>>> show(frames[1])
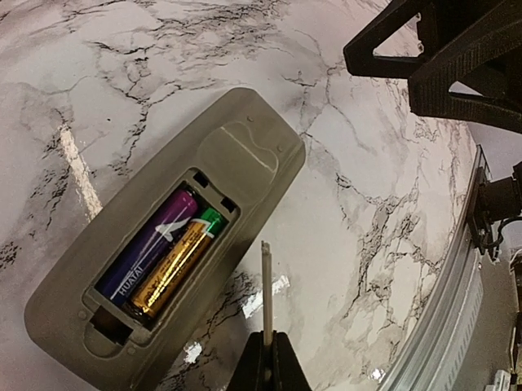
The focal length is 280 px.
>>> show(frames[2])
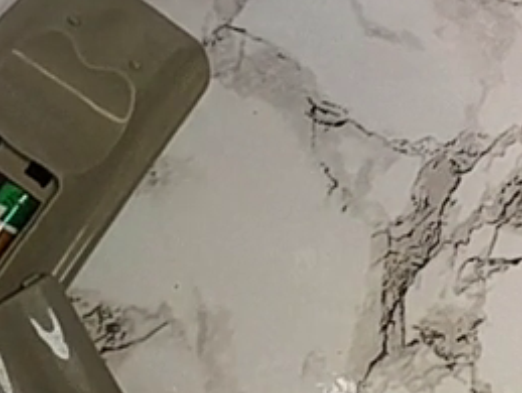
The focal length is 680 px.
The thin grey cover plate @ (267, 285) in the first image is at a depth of 9.6 centimetres.
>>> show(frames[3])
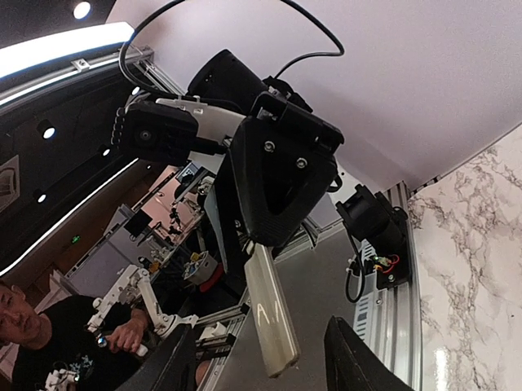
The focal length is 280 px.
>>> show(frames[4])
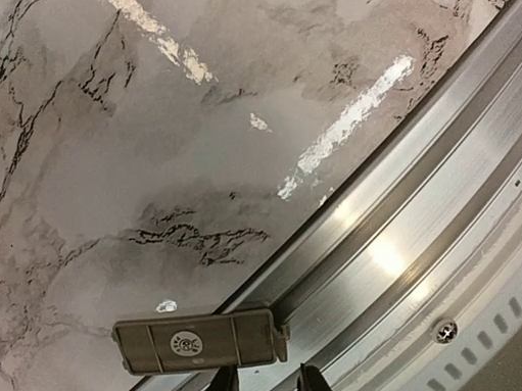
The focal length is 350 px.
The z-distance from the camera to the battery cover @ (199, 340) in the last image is 11.0 centimetres.
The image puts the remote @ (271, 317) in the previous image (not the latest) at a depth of 9.3 centimetres.
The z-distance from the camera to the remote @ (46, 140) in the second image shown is 13.1 centimetres.
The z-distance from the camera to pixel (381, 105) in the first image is 22.5 centimetres.
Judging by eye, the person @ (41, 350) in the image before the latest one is 63.8 centimetres from the camera.
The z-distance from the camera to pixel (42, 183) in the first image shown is 7.8 centimetres.
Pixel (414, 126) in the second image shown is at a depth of 20.9 centimetres.
